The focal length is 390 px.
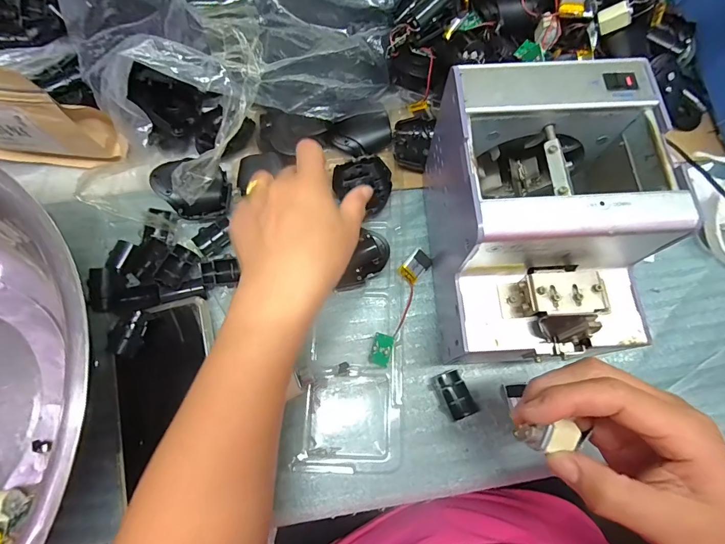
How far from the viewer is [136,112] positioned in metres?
0.311

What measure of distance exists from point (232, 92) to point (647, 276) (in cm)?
38.8

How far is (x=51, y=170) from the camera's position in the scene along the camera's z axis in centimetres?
38.6

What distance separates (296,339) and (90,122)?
0.980 feet

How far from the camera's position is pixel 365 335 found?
33.9cm

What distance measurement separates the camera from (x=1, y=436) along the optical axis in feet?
1.008

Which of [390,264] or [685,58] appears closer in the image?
[390,264]

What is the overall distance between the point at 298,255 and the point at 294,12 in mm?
263

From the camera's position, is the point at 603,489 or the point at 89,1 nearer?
the point at 603,489

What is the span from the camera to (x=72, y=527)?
29.1cm

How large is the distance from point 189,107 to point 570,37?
1.254 feet

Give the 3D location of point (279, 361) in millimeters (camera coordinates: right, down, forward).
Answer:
(-50, 54, 235)

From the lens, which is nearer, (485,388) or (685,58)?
(485,388)

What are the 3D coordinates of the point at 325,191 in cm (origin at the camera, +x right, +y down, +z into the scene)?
(-2.7, -5.8, 27.7)

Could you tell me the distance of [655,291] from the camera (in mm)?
351

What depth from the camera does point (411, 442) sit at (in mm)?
313

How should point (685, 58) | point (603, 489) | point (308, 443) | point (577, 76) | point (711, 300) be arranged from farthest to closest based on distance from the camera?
1. point (685, 58)
2. point (711, 300)
3. point (308, 443)
4. point (577, 76)
5. point (603, 489)

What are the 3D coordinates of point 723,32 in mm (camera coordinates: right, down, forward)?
(334, -222, 359)

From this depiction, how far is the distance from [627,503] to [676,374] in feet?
0.655

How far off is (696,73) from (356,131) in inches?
14.26

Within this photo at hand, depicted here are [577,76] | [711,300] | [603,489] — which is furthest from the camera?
[711,300]

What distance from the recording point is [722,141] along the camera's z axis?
39.3cm

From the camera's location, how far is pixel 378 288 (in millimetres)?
350
